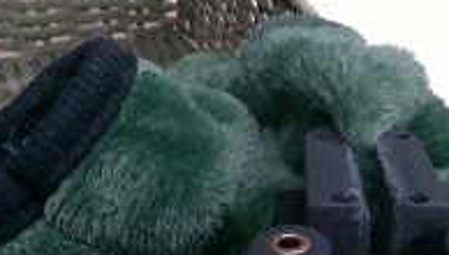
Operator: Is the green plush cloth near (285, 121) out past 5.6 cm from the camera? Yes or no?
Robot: Yes.
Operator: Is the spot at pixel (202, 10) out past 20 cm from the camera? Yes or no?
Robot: Yes.
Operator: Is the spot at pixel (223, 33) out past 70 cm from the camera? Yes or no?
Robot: No.
